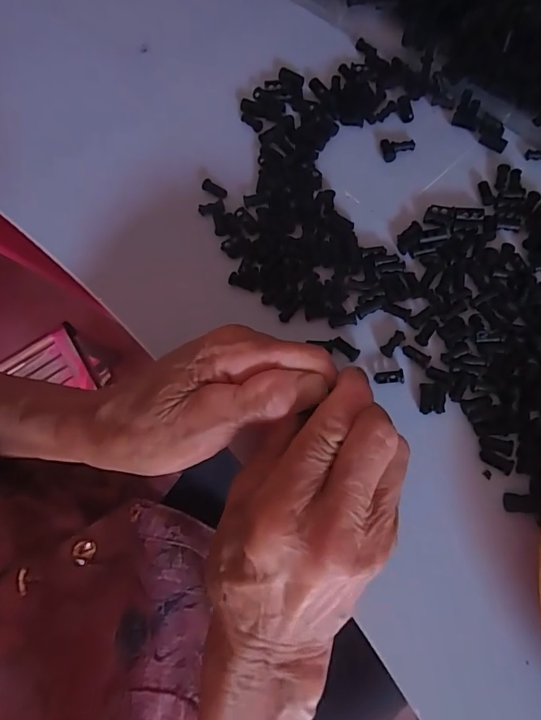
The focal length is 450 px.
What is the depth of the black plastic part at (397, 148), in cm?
30.8
